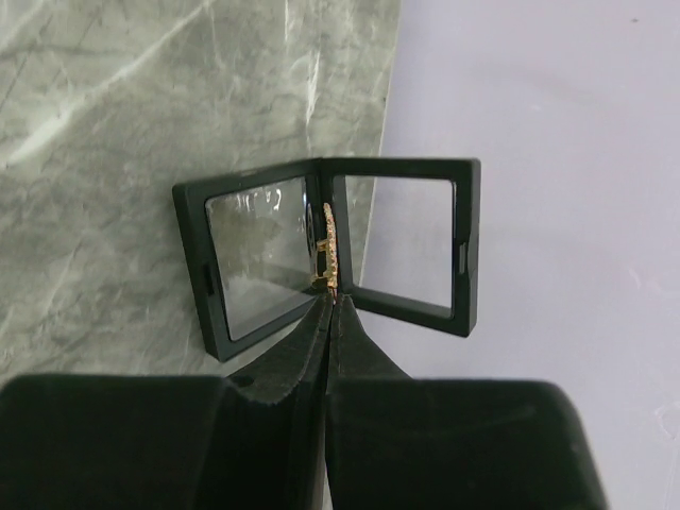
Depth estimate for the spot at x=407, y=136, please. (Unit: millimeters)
The depth is 265 millimetres.
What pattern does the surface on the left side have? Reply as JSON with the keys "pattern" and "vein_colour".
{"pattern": "marble-like veining", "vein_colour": "white"}
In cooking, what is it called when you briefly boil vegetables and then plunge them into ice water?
Blanching
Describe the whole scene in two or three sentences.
A dark gripper reaches in from the bottom edge, its tips close together at a small gold-coloured item. Around that item is an open black frame-like case with clear panes. The background is split between a grey-green veined surface and a plain pale lavender one.
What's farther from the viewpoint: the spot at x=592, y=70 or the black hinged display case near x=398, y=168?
It's the spot at x=592, y=70.
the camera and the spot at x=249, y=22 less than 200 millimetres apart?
Yep.
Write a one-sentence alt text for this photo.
A dark gripper meets a small gold-coloured item inside an open black case with clear panes.
